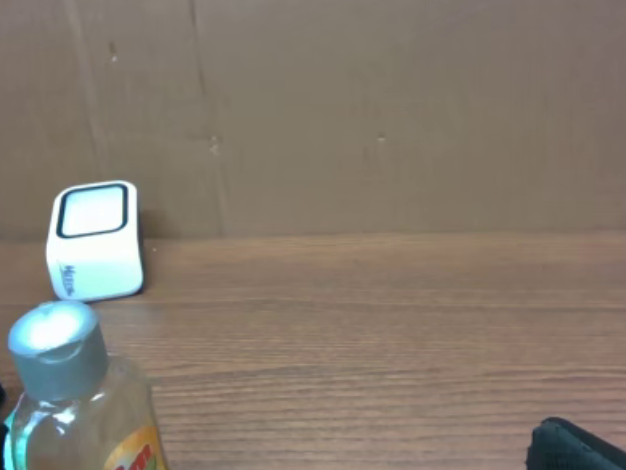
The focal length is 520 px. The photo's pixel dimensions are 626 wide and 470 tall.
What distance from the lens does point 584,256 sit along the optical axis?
55.3cm

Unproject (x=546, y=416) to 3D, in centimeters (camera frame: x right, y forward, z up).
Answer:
(15.4, 35.0, -12.0)

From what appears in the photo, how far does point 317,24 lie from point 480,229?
0.294 metres

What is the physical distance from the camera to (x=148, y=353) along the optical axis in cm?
43.2

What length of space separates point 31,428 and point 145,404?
4.2cm

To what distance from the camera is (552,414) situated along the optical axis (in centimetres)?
35.1

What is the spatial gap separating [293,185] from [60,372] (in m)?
0.466

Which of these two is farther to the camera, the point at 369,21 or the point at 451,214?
the point at 451,214

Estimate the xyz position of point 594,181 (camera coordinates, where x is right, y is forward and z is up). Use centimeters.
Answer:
(30.6, 58.9, 5.8)

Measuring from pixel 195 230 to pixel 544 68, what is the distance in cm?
43.3

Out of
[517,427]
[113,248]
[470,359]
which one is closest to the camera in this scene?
[517,427]

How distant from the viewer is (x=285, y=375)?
39.8cm

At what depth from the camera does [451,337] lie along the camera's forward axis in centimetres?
43.6

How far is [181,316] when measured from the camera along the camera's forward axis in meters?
0.484

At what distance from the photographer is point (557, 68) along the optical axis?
1.792ft

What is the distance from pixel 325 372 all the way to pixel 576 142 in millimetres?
380

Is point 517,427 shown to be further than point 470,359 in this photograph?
No

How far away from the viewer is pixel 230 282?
540 millimetres

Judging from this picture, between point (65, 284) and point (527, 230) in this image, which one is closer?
point (65, 284)

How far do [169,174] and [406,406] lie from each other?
1.338 ft

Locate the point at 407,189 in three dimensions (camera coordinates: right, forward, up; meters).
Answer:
(0.108, 0.611, 0.052)

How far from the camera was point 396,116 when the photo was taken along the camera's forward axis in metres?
0.580

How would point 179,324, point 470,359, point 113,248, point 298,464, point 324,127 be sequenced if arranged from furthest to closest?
point 324,127
point 113,248
point 179,324
point 470,359
point 298,464
